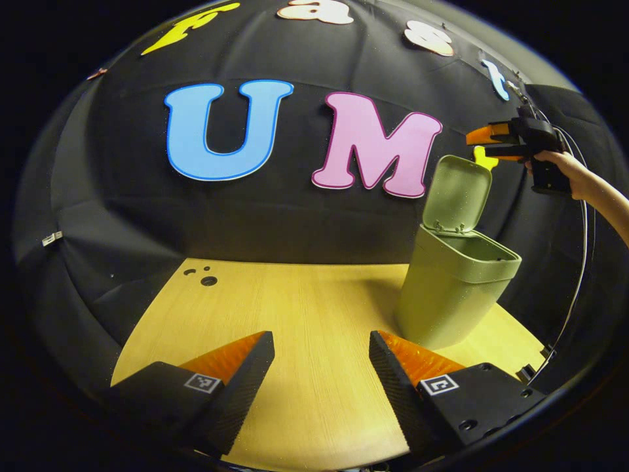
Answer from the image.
<question>Which object, the pale wooden tabletop near 306,308 or the green bin near 453,288, has more distance to the camera? Return JSON.</question>
<answer>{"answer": "pale wooden tabletop"}</answer>
<question>Give the depth of the surface at 286,396 relative to the camera. Use cm. Return JSON.</question>
<answer>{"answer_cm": 27.5}</answer>
<question>Report the depth value at the surface at 164,345. Use cm. Return JSON.</question>
<answer>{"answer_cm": 32.7}</answer>
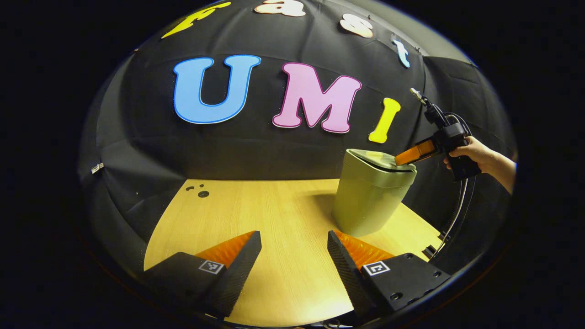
<question>Which object, the surface at 301,140 or the desk near 269,219, has more distance to the camera? Return JSON.</question>
<answer>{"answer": "surface at 301,140"}</answer>
<question>Give the depth of the garbage bin near 368,200 relative to the camera. Use cm. Return JSON.</question>
<answer>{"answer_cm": 36.8}</answer>
<question>Report the depth value at the surface at 272,114. Use cm. Return JSON.</question>
<answer>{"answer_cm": 52.7}</answer>
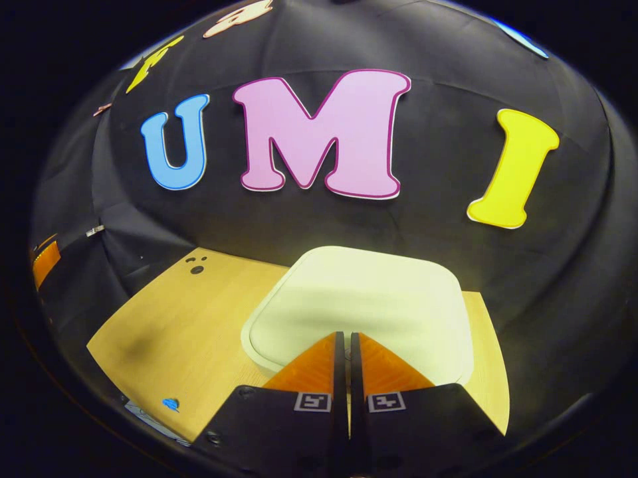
<question>Which object, the surface at 252,266 or the surface at 340,201, has more distance to the camera? Return JSON.</question>
<answer>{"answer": "surface at 252,266"}</answer>
<question>Give the depth of the bin lid near 365,302 relative to the camera. Use cm. Return JSON.</question>
<answer>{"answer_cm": 20.3}</answer>
<question>Report the depth value at the surface at 373,359. Use cm. Return JSON.</question>
<answer>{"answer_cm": 10.0}</answer>
